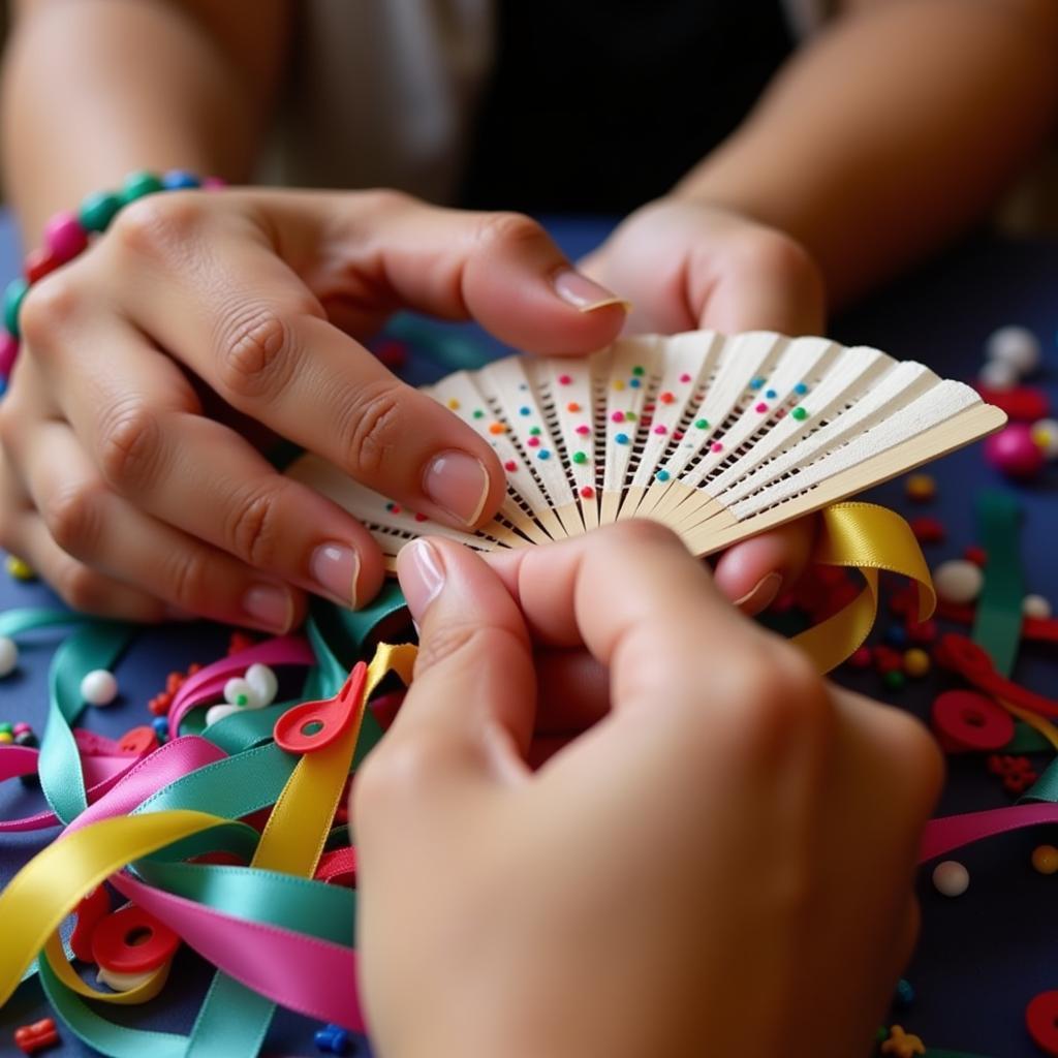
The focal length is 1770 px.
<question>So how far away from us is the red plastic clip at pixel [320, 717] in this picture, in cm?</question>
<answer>Maybe 33 cm.</answer>
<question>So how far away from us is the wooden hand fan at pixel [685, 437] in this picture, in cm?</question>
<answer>Maybe 35 cm.</answer>
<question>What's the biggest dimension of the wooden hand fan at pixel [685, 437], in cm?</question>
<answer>I'd guess 14 cm.</answer>
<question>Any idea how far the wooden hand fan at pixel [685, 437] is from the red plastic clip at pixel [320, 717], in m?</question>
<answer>Close to 0.09 m.</answer>
